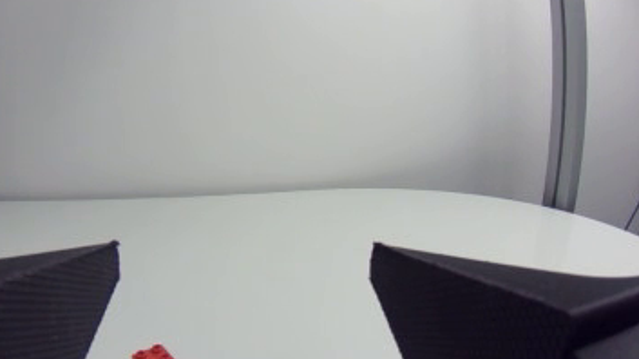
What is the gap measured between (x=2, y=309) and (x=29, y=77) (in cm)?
83.6

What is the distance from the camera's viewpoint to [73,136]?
719 mm

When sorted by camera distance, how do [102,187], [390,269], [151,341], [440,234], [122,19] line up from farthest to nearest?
[102,187], [122,19], [440,234], [151,341], [390,269]

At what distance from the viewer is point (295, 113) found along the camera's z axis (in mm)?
784

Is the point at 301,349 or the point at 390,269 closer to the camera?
the point at 390,269

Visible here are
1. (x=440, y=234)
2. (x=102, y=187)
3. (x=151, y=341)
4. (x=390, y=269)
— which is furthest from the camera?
(x=102, y=187)

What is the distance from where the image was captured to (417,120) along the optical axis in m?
0.83

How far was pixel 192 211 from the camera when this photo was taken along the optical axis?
69.2 cm

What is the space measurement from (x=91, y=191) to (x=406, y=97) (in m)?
0.68

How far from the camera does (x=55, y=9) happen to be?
25.05 inches

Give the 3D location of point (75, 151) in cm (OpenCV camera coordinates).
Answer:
(-49.0, -5.1, 72.8)

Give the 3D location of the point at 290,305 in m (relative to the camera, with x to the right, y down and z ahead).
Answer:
(-0.028, 0.133, 0.424)

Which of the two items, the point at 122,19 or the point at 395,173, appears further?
the point at 395,173

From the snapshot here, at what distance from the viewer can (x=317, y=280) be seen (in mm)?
476

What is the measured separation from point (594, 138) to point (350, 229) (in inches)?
29.32

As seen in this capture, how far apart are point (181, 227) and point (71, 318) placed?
56.6cm

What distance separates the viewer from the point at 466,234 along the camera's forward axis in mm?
582

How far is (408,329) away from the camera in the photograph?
3.97 inches

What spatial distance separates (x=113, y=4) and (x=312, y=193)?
1.739 ft

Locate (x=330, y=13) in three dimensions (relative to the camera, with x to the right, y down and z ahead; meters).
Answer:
(0.027, -0.311, 0.738)

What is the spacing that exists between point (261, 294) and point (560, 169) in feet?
1.83

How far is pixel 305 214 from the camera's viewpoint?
2.230 ft
